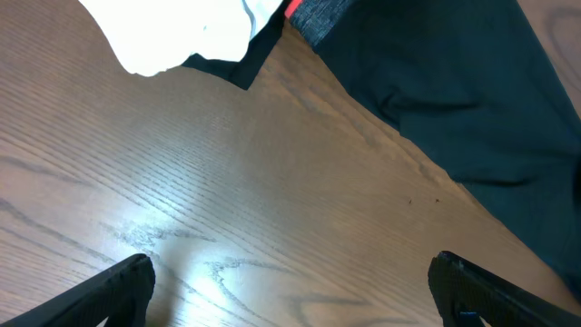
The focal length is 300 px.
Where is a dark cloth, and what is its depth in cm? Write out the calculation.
Pixel: (440, 63)
Edge pixels: (447, 171), (548, 58)
Apparent size = √((548 − 447)² + (171 − 58)²) = 152 px
True size ≈ 17.8 cm
Depth = focal length × true size ÷ apparent size = 300 × 17.8 ÷ 152 = 35.1 cm
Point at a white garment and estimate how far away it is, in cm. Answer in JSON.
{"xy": [158, 31], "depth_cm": 24.9}
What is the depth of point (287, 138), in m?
0.335
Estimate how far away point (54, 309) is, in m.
0.060
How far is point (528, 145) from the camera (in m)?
0.378
